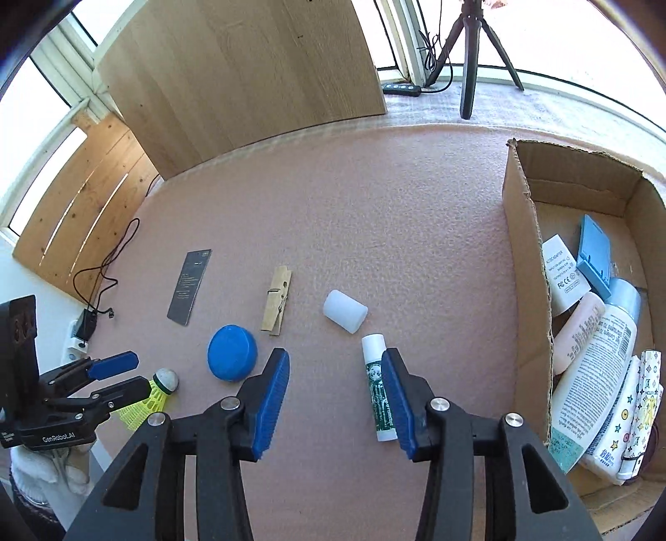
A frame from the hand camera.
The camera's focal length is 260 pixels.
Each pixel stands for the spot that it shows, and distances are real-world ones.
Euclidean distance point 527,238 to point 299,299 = 18 centimeters
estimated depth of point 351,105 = 30 centimeters
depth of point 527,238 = 12 centimeters
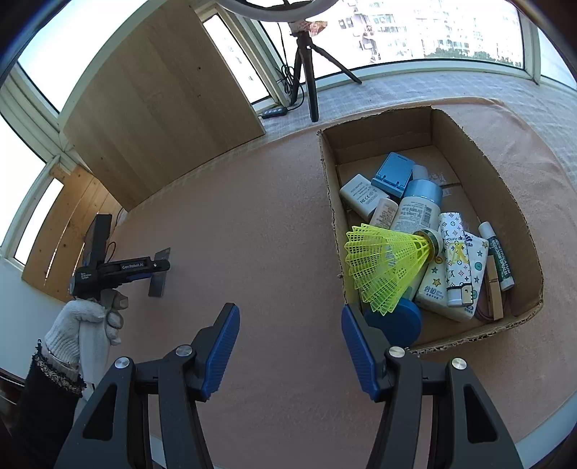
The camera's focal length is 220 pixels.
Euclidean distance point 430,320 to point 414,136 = 24 centimeters
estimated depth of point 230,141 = 45 centimeters
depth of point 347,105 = 38 centimeters
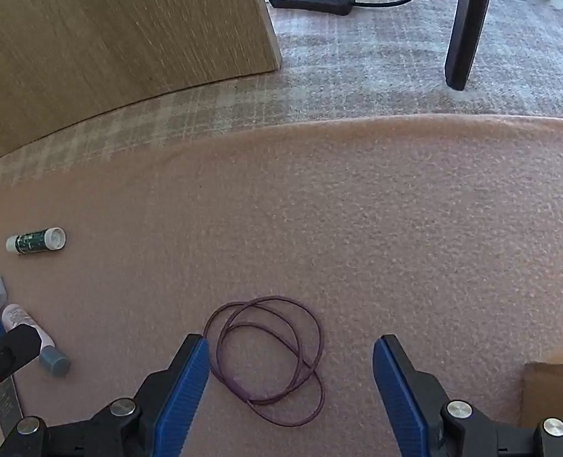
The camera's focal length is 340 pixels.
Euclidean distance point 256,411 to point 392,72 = 20 centimeters
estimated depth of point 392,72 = 19 centimeters
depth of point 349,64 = 20 centimeters
